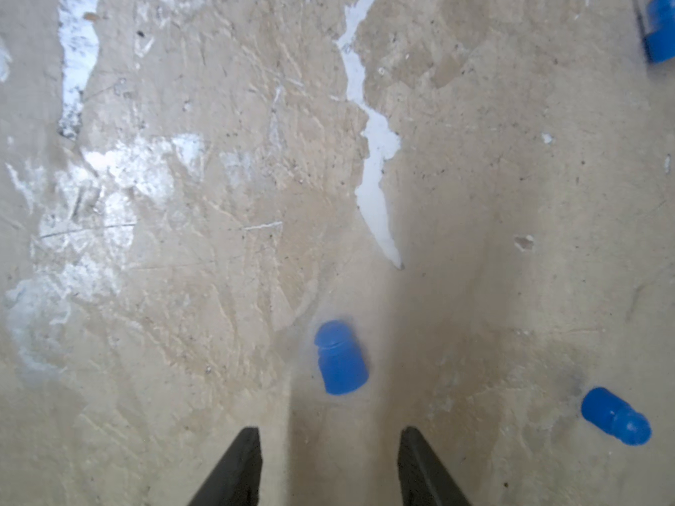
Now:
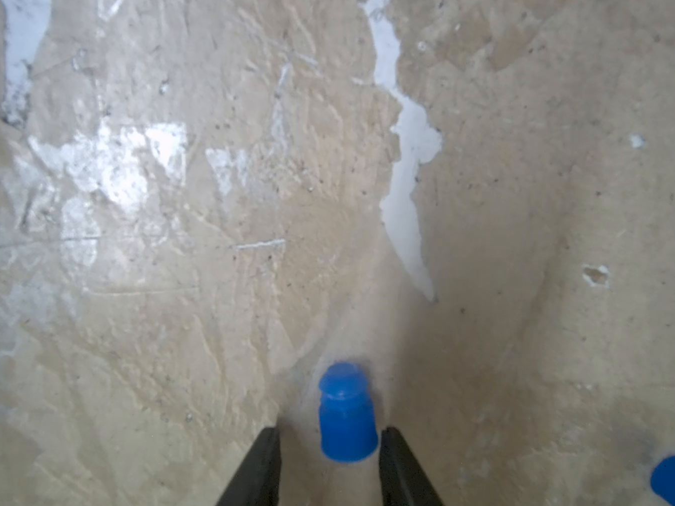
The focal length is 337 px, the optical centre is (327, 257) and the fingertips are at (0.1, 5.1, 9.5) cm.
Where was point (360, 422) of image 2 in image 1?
[346, 362]
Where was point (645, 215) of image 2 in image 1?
[558, 194]
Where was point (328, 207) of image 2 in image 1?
[315, 195]
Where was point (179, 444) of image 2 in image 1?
[201, 393]
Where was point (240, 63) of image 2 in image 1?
[244, 86]
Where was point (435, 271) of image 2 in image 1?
[400, 243]
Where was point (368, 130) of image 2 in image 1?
[344, 134]
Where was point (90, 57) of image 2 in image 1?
[128, 84]
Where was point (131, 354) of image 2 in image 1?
[161, 318]
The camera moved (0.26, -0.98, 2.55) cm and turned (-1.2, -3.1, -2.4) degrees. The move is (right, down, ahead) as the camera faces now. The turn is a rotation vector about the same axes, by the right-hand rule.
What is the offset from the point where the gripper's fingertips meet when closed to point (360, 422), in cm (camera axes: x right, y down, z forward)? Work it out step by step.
Same point in image 1: (346, 362)
Lens distortion: small
With the camera's turn undone = (346, 362) rotated by (1.2, 3.1, 2.4) degrees = (360, 356)
Disparity in y = 356 - 422 = -66 px
Pixels from centre = 356 - 257 = 99 px
Depth = (focal length × move down - pixels from centre × move ahead) / disparity = (337 × (-0.98) - 99 × 2.55) / (-66) = (-330.26 - 252.45) / (-66) = -582.71 / (-66) = 8.8 cm
Right of the camera ≈ 0.8 cm
Down from the camera ≈ 4.1 cm
From the fingertips = (right, down, depth) - fingertips = (0.8, 4.1, 8.8) - (0.1, 5.1, 9.5) = (0.7, -1.0, -0.7) cm
Between the fingers? maybe
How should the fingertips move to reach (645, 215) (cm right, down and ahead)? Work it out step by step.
Same point in image 1: (558, 194)
Lens distortion: small
With the camera's turn undone = (558, 194) rotated by (1.2, 3.1, 2.4) degrees = (590, 195)
Disparity in x = 590 - 645 = -55 px
Pixels from centre = 590 - 327 = 263 px
Depth = (focal length × move right - pixels from centre × move ahead) / disparity = (337 × 0.26 - 263 × 2.55) / (-55) = (87.62 - 670.65) / (-55) = -583.03 / (-55) = 10.6 cm
Right of the camera = (x - centre x) × depth / focal length = (645 - 327) × 10.6 / 337 = 10.0 cm
Down from the camera = (y - centre y) × depth / focal length = (215 - 257) × 10.6 / 337 = -1.3 cm
From the fingertips = (right, down, depth) - fingertips = (10.0, -1.3, 10.6) - (0.1, 5.1, 9.5) = (9.9, -6.4, 1.1) cm
Between the fingers? no
